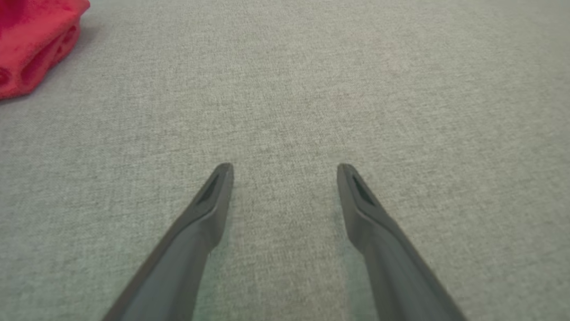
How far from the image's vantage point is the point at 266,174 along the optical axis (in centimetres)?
11.3

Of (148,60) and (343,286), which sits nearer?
(343,286)

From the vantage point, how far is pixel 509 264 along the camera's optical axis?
0.096m

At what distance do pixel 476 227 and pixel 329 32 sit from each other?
151 mm

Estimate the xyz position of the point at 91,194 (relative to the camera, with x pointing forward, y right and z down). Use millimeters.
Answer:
(103, -80, 14)

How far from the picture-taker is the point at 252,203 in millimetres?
105

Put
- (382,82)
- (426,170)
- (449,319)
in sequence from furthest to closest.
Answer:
(382,82) > (426,170) > (449,319)

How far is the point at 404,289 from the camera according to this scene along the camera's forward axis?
0.064 meters

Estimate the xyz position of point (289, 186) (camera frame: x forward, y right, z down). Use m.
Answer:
(0.110, 0.002, 0.011)

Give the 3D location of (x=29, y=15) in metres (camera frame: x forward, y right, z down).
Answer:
(0.146, -0.159, -0.090)

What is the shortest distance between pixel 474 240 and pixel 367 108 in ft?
0.252

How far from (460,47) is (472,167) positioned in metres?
0.108

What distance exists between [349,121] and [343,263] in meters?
0.070

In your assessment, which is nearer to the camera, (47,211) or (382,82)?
(47,211)

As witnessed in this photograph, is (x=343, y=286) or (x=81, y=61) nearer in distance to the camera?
(x=343, y=286)

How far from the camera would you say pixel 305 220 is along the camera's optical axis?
102mm

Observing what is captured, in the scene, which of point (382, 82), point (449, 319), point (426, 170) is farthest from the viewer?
point (382, 82)

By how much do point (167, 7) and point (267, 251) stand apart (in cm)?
21.6

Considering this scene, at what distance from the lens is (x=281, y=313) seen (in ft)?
0.276

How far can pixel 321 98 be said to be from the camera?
0.143m

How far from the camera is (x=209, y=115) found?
13.2 cm

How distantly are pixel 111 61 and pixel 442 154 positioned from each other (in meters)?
0.197

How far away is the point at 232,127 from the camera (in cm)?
12.8
